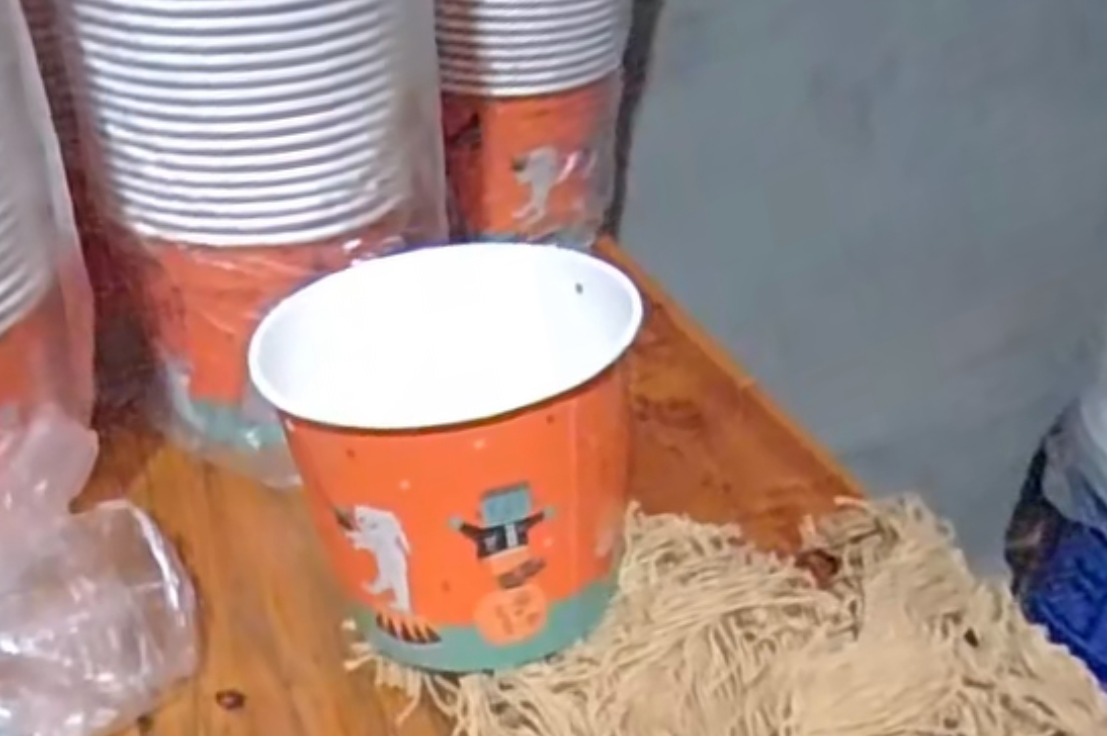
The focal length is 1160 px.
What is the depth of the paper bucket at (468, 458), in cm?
52.2
